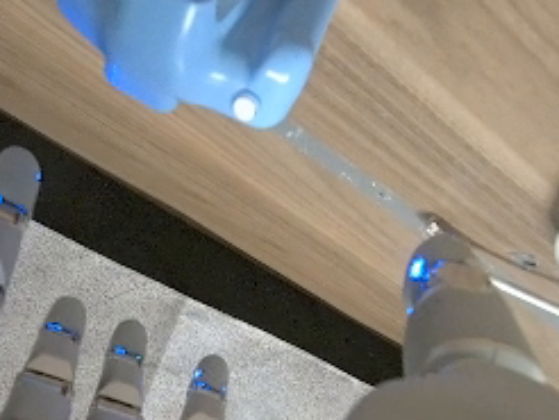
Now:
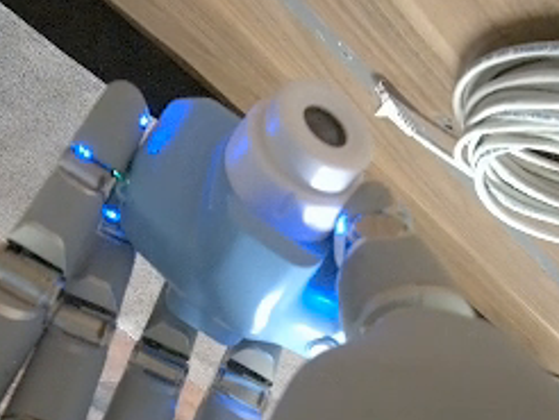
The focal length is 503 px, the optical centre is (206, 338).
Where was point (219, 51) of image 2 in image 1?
[218, 199]
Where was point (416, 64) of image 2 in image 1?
[485, 199]
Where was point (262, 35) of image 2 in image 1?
[269, 181]
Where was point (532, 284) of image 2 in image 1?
out of view
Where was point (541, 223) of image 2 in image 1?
out of view
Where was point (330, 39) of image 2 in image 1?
[360, 180]
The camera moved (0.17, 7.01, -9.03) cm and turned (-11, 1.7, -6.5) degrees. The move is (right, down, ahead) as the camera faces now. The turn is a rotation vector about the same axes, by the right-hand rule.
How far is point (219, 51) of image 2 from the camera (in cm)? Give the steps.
Match in image 1: (218, 199)
Lens distortion: small, but non-square pixels can throw off triangulation
Depth ≈ 46.4 cm
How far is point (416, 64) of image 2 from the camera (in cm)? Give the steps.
Match in image 1: (485, 199)
Lens distortion: small, but non-square pixels can throw off triangulation
Depth ≈ 31.9 cm
